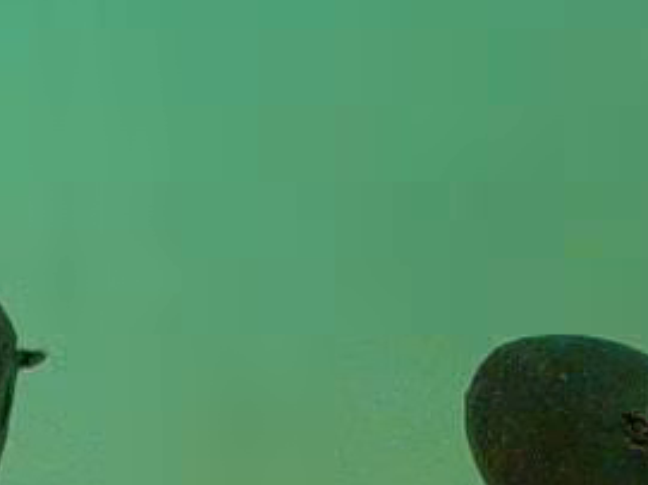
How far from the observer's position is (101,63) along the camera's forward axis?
6.60 inches

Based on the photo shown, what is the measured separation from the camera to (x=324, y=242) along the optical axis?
7.45 inches

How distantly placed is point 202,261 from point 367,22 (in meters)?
0.058

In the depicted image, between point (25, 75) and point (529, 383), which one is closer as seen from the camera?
point (529, 383)

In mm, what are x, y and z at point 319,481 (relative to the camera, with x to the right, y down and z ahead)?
(-1, 56, 227)

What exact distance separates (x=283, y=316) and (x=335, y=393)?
2.4 cm

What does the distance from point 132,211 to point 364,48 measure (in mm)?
54

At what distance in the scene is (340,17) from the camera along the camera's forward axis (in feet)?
0.534

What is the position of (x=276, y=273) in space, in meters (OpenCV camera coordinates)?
(-0.010, 0.006, 0.194)

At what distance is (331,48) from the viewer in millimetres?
166

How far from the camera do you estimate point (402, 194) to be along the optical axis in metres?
0.183

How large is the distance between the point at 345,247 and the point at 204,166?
32mm

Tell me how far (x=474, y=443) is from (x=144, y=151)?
9.5cm

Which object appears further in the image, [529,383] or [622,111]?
[622,111]

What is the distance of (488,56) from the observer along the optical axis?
167mm

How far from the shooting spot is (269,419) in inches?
8.53

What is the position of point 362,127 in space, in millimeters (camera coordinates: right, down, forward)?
(6, -20, 174)

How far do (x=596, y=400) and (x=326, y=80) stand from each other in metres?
0.097

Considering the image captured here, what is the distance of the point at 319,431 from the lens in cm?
21.8

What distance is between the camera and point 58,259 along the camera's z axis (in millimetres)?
193
